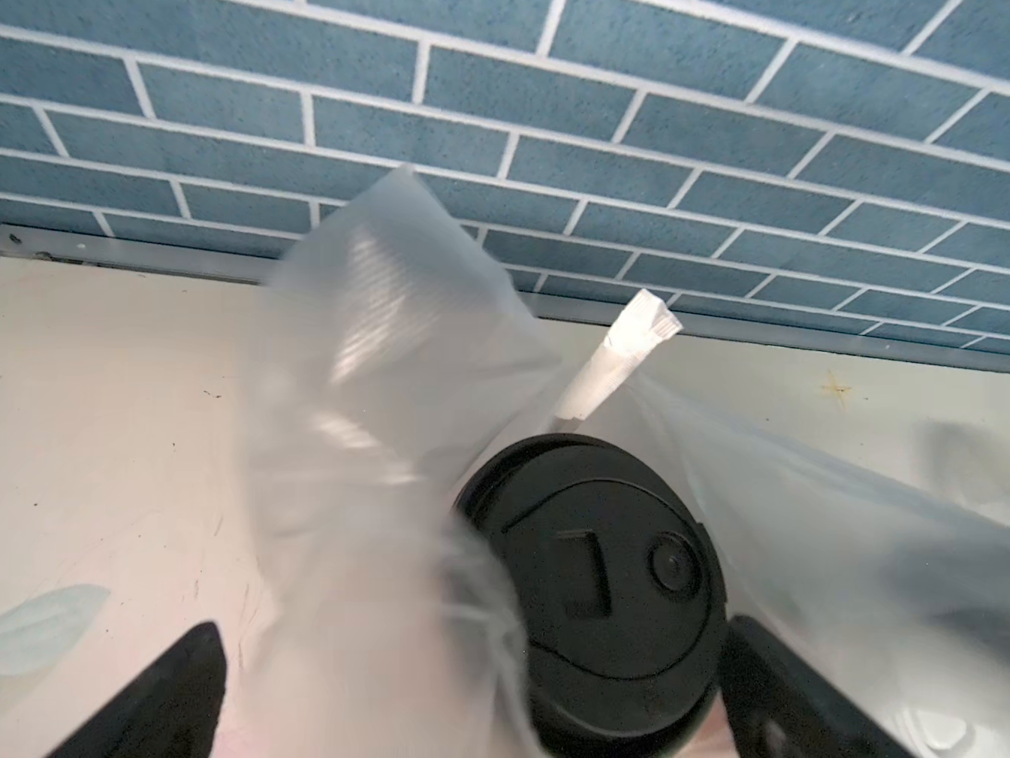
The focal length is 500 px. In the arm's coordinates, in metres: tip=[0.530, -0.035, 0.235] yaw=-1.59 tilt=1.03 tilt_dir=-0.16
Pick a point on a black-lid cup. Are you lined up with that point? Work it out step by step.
Black-lid cup: at (595, 573)
Spot straight below the gripper: (383, 655)
Gap right in the image ≈ 0.045 m
Gap up in the image ≈ 0.015 m
Image right, in the arm's axes = (cos(yaw), sin(yaw)) = (cos(-1.59), sin(-1.59)) = (-0.019, -1.000)
Image up, in the arm's axes = (-sin(yaw), cos(yaw)) = (1.000, -0.019)
Move = gap right * image right + gap up * image up = 0.045 * (-0.019, -1.000) + 0.015 * (1.000, -0.019) = (0.014, -0.045) m
Goal = tip + move = (0.530, -0.035) + (0.014, -0.045) = (0.544, -0.080) m
Length of the move = sqrt(0.014^2 + (-0.045)^2) = 0.047 m
Lined up (within 0.02 m)? 0.047 >= 0.02, so no
